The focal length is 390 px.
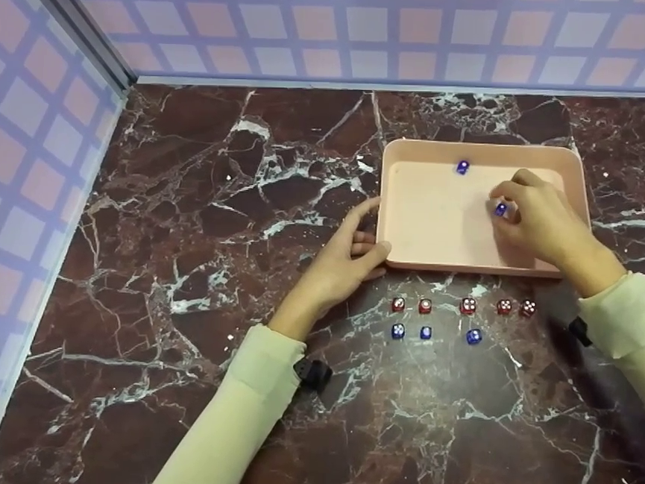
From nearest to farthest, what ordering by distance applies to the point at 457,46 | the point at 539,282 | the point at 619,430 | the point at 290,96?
1. the point at 619,430
2. the point at 539,282
3. the point at 457,46
4. the point at 290,96

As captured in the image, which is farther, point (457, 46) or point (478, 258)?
point (457, 46)

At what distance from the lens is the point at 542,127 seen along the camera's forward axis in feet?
1.876

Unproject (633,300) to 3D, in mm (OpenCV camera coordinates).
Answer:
(290, 54, 326)

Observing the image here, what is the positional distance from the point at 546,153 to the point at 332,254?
35.8 centimetres

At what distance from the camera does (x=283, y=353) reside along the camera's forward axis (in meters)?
0.382

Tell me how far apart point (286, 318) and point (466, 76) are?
0.503 m

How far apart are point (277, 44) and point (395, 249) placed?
0.382m

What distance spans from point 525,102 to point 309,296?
476mm

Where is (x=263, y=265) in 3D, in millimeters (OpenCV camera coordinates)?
(-76, 32, 541)

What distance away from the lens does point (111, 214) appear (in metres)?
0.610

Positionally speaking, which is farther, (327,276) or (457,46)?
(457,46)

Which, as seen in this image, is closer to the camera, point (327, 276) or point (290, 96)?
point (327, 276)

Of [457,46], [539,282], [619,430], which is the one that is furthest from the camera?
[457,46]

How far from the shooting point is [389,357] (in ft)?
1.522

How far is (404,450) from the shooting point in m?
0.418

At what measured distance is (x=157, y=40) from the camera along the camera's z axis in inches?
26.99

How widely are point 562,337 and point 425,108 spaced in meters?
0.395

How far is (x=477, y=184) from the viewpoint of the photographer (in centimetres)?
54.2

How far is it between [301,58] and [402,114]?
18.9 centimetres

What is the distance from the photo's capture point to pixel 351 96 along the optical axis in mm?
651

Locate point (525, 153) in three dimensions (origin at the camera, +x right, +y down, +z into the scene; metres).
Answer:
(0.296, -0.130, 0.543)

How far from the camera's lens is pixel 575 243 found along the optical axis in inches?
14.94
